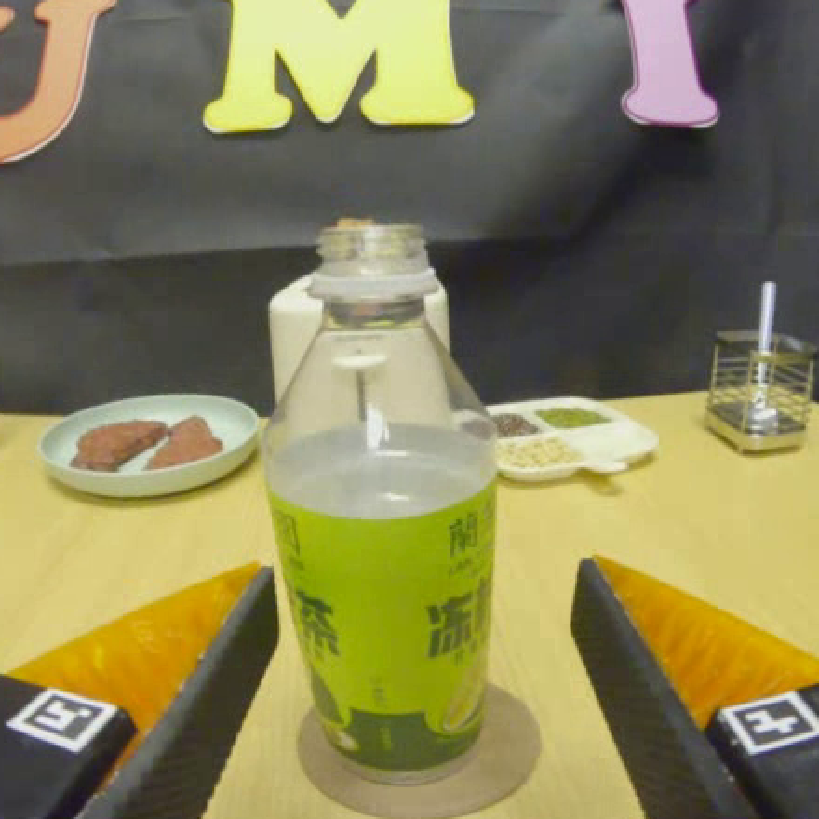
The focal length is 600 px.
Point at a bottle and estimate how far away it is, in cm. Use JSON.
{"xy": [384, 430], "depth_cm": 13.4}
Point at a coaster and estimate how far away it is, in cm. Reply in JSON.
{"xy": [499, 760], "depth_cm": 16.8}
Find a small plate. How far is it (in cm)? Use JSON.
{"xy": [134, 481], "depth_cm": 37.6}
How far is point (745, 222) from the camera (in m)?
0.748
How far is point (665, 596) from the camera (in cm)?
12.0
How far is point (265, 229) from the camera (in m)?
0.654
